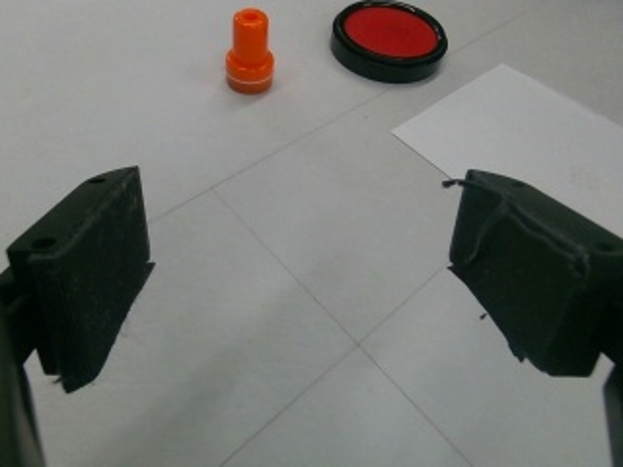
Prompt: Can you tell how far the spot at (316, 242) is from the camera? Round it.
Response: The depth is 18 centimetres.

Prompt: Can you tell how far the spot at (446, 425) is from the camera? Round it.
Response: The depth is 15 centimetres.

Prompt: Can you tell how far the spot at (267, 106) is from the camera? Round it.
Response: The depth is 22 centimetres.

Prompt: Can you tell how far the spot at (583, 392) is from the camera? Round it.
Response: The depth is 16 centimetres.

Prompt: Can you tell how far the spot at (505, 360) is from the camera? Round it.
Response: The depth is 16 centimetres.

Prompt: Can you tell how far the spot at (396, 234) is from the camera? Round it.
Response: The depth is 19 centimetres.

